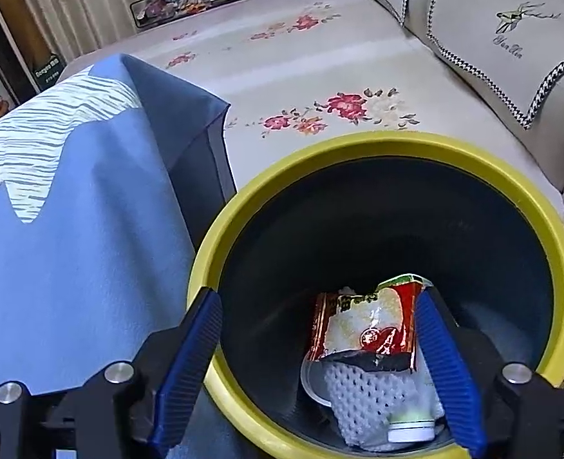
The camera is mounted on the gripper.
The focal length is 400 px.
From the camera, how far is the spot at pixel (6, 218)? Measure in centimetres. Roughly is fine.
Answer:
~26 cm.
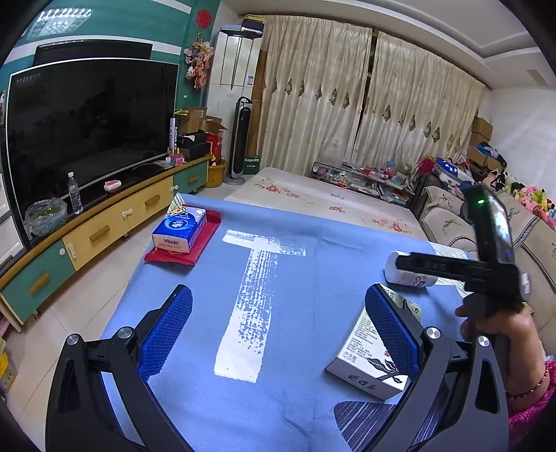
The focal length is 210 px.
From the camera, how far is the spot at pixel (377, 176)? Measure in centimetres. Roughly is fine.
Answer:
~231 cm.
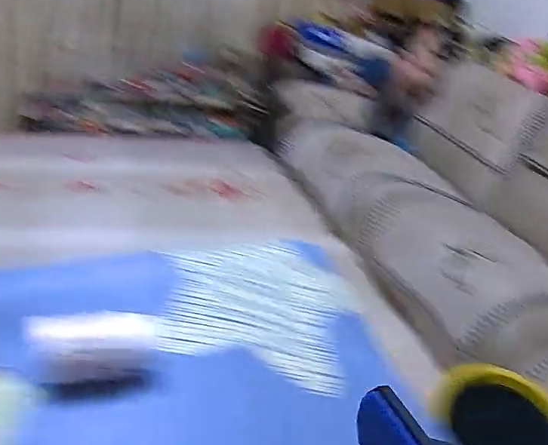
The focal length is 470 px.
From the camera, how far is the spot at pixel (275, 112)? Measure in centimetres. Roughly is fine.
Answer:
~241 cm.
